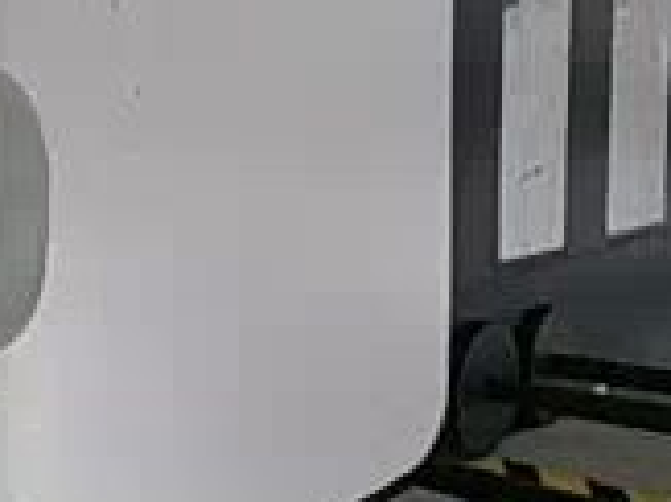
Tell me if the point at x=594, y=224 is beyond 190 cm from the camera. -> yep
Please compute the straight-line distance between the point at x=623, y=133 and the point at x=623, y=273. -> about 44.5 cm
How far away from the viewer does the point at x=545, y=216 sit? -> about 253.8 cm
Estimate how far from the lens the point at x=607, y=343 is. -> about 301.7 cm
